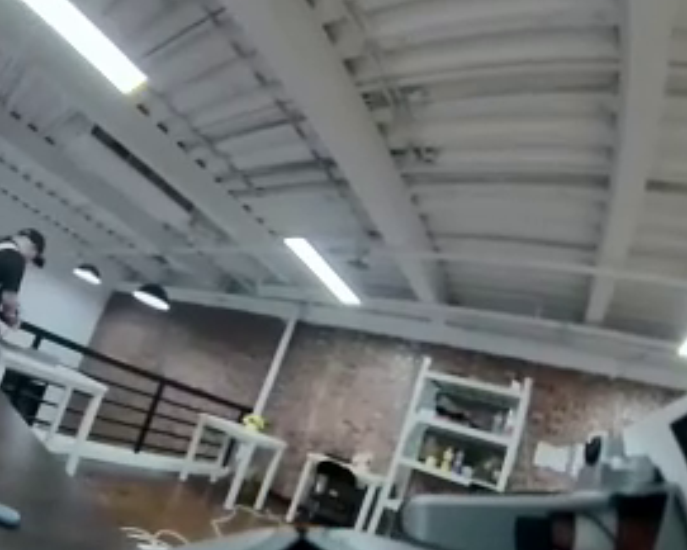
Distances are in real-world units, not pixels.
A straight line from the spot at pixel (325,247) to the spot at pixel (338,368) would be 149 centimetres long.
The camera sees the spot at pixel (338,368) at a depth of 457 centimetres.
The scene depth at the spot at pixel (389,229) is 305 centimetres.
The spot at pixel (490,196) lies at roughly 279 centimetres from the camera.
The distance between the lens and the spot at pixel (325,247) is 423 centimetres.
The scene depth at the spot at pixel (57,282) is 438 centimetres.
